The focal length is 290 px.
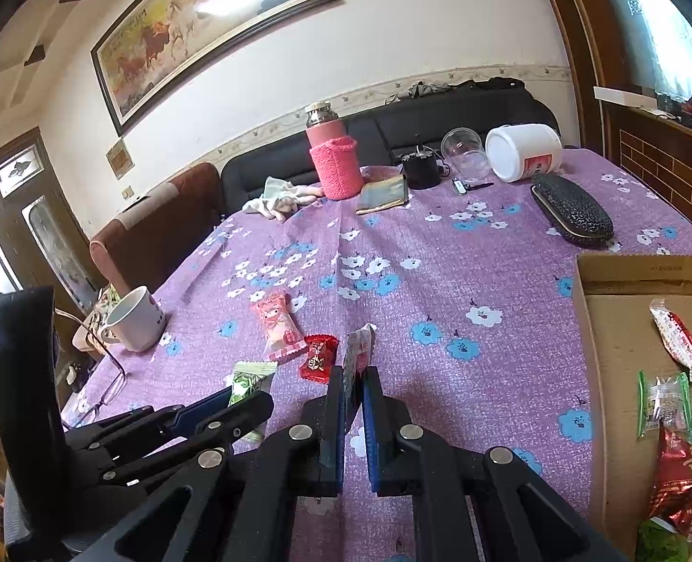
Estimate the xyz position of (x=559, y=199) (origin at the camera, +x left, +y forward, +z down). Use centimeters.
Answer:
(-22.6, 24.2, -9.0)

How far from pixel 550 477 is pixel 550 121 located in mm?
1576

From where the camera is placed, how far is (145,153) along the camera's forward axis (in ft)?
5.637

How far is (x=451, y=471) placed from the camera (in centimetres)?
5.8

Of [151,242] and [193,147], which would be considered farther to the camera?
[193,147]

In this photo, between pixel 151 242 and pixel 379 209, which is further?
pixel 151 242

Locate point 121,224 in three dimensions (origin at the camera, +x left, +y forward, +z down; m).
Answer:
(1.066, 1.067, -0.288)

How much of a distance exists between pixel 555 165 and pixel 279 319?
453mm

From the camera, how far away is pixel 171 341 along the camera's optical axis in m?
0.323

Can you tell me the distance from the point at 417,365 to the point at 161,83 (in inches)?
89.72

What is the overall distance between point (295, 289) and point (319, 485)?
26.5 cm

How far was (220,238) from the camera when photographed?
1.875 ft

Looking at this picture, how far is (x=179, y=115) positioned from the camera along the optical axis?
153.7cm

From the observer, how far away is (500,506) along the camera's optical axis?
4.5 centimetres

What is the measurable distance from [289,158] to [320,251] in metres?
1.260

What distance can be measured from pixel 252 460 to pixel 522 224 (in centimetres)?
34.1

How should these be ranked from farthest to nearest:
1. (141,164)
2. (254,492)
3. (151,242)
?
(141,164) > (151,242) > (254,492)

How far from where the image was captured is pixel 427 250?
301 millimetres

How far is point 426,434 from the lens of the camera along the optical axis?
2.92 inches

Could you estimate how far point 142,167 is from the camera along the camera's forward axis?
179.4cm

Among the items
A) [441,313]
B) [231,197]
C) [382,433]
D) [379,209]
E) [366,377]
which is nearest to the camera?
[382,433]

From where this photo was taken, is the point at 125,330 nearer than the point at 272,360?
No

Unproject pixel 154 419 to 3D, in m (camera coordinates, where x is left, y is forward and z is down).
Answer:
(0.113, 0.130, 0.079)
